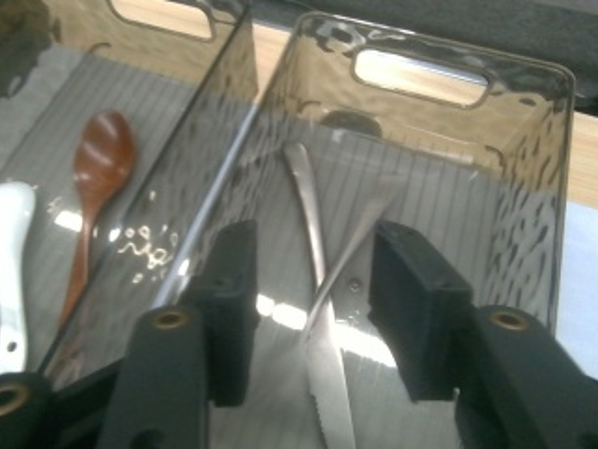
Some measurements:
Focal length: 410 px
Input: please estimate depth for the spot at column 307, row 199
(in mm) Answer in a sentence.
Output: The range from the camera to the spot at column 307, row 199 is 264mm.
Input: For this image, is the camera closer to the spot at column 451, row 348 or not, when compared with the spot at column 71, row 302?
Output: Yes
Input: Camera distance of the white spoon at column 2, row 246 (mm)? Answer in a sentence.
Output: The white spoon at column 2, row 246 lies at roughly 241mm from the camera.
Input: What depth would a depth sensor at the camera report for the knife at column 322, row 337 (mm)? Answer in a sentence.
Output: The range from the camera to the knife at column 322, row 337 is 236mm.
